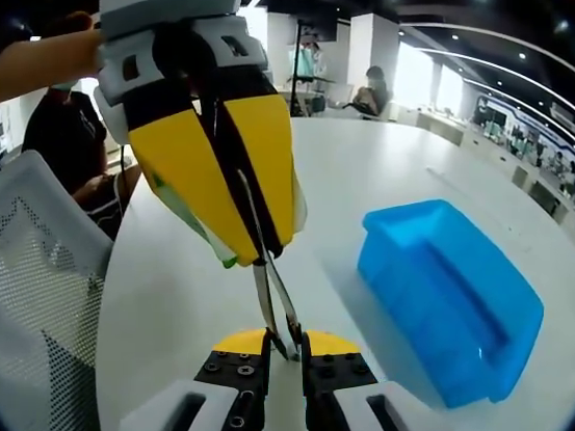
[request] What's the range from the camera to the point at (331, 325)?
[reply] That's 13.8cm.
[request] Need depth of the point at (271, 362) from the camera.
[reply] Roughly 11.4cm from the viewpoint.
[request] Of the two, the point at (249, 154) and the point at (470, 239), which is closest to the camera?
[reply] The point at (249, 154) is closest.
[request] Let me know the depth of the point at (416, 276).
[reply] Around 11.7cm.
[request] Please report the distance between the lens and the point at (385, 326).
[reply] Depth: 13.6cm.
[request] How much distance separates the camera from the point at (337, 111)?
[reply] The point at (337, 111) sits about 216.8cm away.
